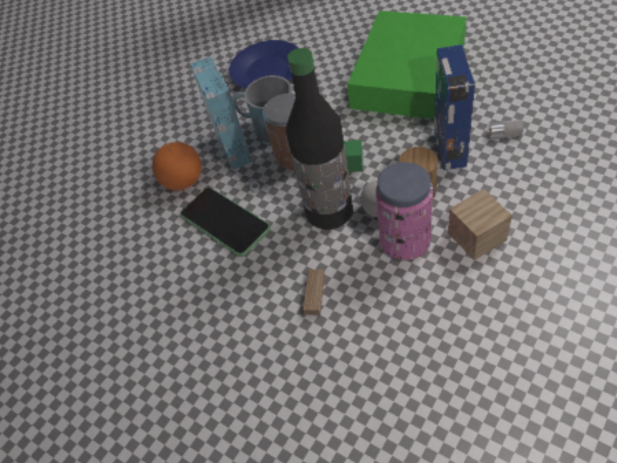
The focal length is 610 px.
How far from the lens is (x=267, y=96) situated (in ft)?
3.586

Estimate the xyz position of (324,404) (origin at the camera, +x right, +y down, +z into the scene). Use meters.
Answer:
(0.021, 0.225, 0.784)

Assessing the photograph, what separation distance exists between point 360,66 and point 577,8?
451 millimetres

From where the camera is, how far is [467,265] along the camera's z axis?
2.873 feet

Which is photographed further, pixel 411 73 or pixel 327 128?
pixel 411 73

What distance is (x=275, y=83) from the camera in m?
1.069

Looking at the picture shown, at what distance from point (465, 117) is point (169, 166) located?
46.8 cm

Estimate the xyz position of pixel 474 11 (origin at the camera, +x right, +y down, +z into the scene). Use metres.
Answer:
(0.327, -0.433, 1.213)

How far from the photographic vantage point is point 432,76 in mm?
1036

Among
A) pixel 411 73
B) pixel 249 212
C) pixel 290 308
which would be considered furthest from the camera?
pixel 411 73

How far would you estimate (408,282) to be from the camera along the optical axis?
2.866ft

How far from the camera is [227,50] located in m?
1.259

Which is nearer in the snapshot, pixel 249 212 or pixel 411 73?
pixel 249 212

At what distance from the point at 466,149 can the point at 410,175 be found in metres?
0.186

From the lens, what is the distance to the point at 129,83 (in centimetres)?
124.3

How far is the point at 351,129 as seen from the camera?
1.071m

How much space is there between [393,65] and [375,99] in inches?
2.67
